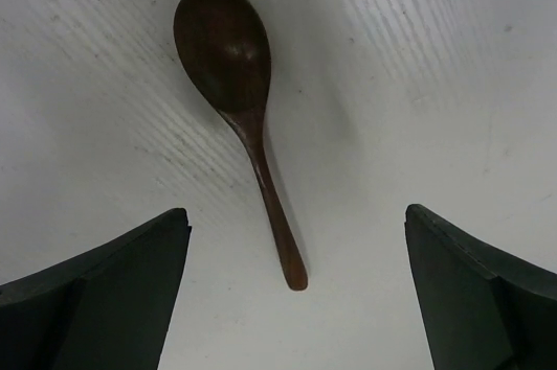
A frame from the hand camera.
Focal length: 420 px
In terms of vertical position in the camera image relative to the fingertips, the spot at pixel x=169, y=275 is further down.
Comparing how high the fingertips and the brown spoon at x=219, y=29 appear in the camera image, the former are lower.
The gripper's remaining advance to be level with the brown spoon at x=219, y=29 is 4.1 centimetres.
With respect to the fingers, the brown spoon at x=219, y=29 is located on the left.
